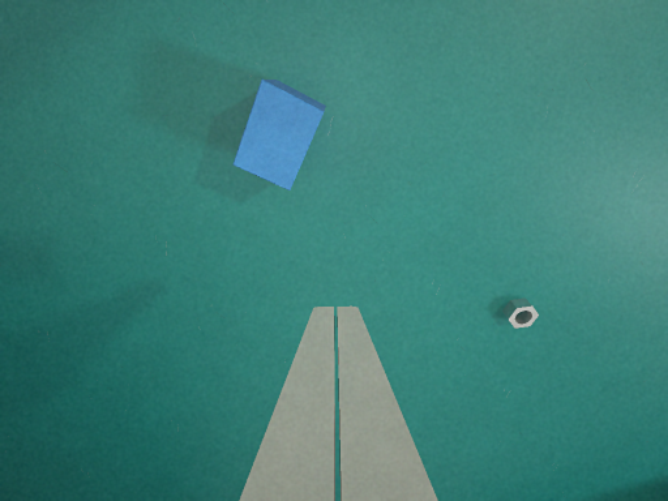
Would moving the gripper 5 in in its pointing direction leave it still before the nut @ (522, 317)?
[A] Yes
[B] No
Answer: A
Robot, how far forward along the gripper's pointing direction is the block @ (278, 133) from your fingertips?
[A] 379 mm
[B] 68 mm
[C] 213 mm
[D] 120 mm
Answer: D
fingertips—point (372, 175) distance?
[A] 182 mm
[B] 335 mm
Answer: A
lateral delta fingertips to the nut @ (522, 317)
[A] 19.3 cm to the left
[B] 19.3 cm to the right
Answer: B
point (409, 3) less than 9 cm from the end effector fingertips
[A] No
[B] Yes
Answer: A
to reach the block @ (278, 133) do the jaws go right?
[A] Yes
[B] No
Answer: B
